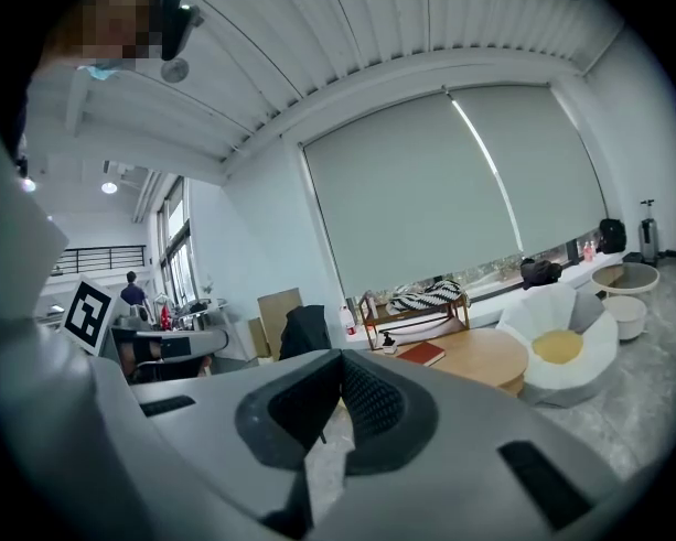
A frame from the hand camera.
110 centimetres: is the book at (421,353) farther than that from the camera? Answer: Nope.
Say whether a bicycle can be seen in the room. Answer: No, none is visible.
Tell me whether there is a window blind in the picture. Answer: Yes, there is.
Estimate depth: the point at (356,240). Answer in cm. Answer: 157 centimetres from the camera.
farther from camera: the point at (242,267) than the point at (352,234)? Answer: Yep.
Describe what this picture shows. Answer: A fisheye view past a gripper shows a bright white room with large pale blinds, a round wooden table holding a red book, a white and yellow flower-shaped seat, and a work area on the left.
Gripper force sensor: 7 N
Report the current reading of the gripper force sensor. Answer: The gripper force sensor reads 7 N.
